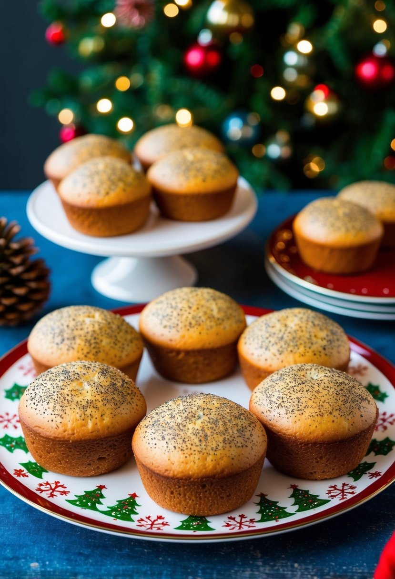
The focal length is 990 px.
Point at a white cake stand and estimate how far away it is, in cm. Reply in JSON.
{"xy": [143, 246], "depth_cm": 94.5}
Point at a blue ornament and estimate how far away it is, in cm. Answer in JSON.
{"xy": [241, 128], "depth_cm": 135.1}
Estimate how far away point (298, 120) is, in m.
1.448
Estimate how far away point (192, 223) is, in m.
1.009
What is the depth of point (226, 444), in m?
0.726
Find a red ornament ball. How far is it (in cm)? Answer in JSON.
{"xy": [203, 59], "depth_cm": 128.3}
